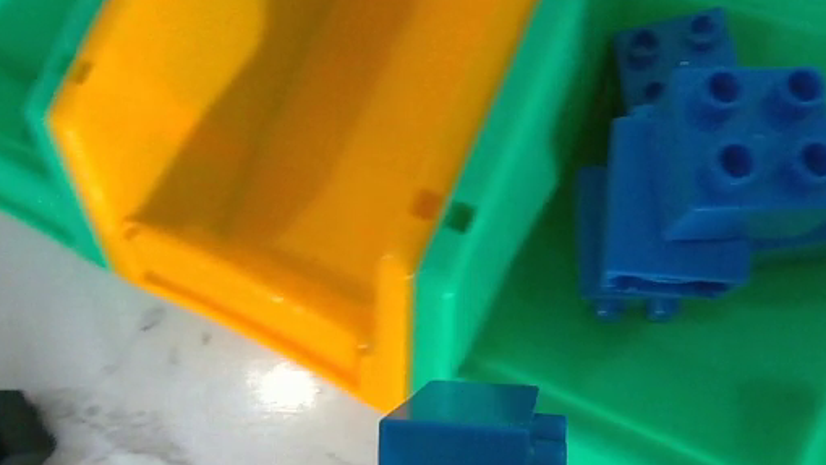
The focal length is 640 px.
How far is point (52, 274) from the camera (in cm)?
27.1
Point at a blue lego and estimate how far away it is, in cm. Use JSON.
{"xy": [470, 462], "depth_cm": 7.8}
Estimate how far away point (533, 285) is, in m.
0.21
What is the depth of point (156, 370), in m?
0.25
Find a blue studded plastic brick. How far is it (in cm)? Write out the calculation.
Position in the image: (689, 41)
Edge pixels: (619, 72), (732, 43)
Size in pixels = sqrt((732 - 619)**2 + (72 - 43)**2) = 117 px
Physical size ~ 3.1 cm
Distance = focal length * physical size / size in pixels = 640 * 3.1 / 117 = 17.0 cm
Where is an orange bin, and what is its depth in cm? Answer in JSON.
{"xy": [268, 110], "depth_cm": 24.7}
